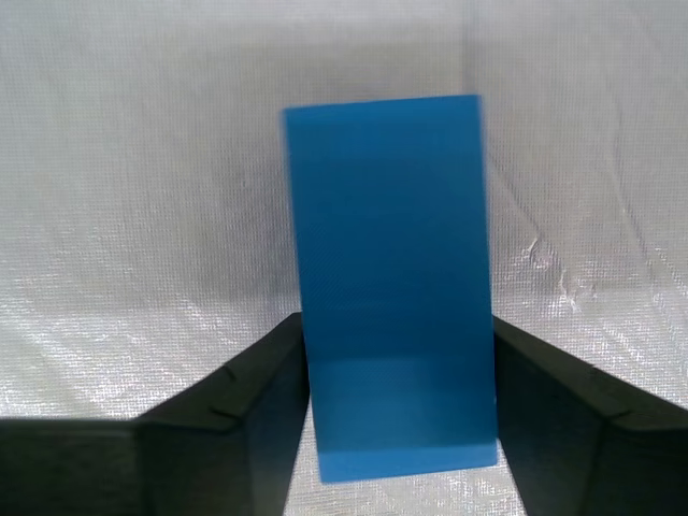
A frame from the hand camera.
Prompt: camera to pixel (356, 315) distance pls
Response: 88 millimetres

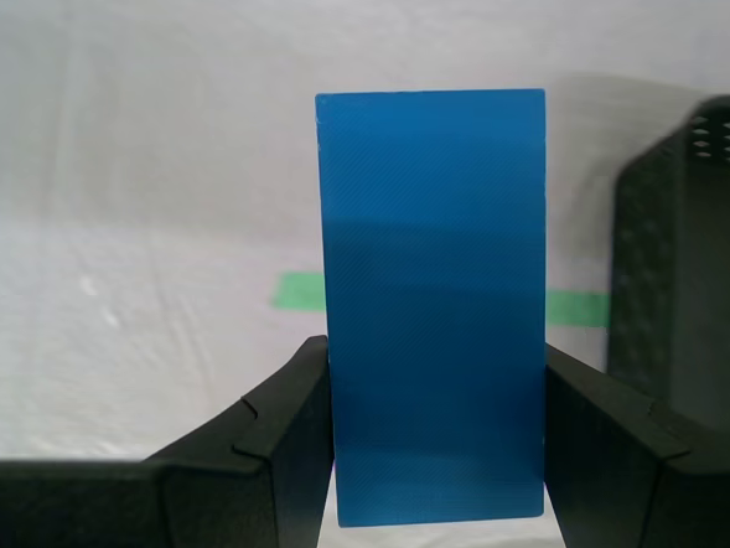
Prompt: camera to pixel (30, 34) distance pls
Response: 247 millimetres

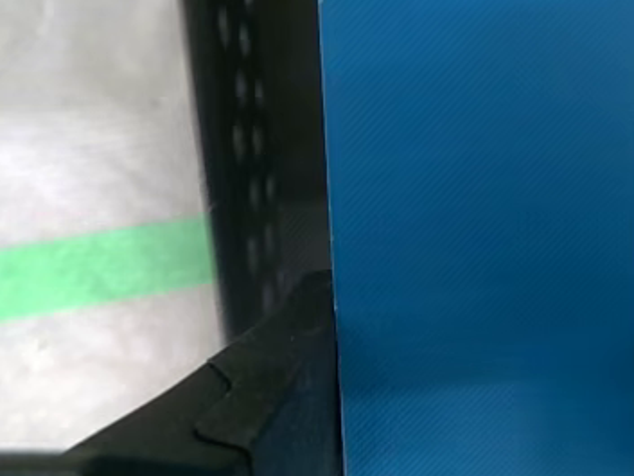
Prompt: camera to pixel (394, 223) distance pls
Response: 87 millimetres

